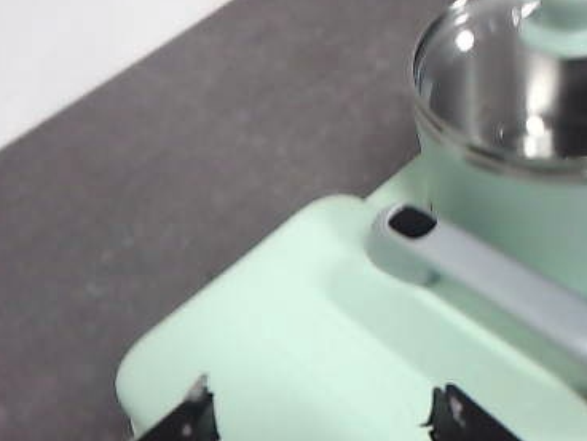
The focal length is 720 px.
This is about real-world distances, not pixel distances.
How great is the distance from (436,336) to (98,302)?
0.916 ft

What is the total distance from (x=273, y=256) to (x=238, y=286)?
0.082ft

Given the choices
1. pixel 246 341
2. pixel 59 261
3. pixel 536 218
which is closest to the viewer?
pixel 536 218

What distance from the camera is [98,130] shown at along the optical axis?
666mm

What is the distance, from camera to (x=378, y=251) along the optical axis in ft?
1.14

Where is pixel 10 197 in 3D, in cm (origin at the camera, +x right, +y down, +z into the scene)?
(-23.9, -1.9, 62.6)

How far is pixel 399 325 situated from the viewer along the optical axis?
331 mm

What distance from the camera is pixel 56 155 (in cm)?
65.2

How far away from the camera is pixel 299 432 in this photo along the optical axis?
0.31 m

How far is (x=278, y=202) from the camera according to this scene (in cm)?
54.6

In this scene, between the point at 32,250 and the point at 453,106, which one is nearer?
the point at 453,106

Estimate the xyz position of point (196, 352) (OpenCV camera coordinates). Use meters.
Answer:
(-0.047, 0.064, 0.352)

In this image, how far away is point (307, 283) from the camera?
0.36 meters

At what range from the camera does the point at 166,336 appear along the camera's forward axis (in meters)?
0.36

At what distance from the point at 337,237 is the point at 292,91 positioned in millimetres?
286

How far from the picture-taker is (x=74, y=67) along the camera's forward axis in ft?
2.28

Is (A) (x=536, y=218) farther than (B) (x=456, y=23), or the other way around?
(B) (x=456, y=23)

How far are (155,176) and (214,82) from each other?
126 millimetres

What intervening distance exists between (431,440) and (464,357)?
4.1 centimetres

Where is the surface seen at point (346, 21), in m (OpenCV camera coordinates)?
(0.051, -0.191, 0.698)

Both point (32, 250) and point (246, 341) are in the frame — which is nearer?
point (246, 341)

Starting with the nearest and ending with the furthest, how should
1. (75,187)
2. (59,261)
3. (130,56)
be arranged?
(59,261), (75,187), (130,56)

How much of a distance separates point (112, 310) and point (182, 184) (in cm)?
12.6
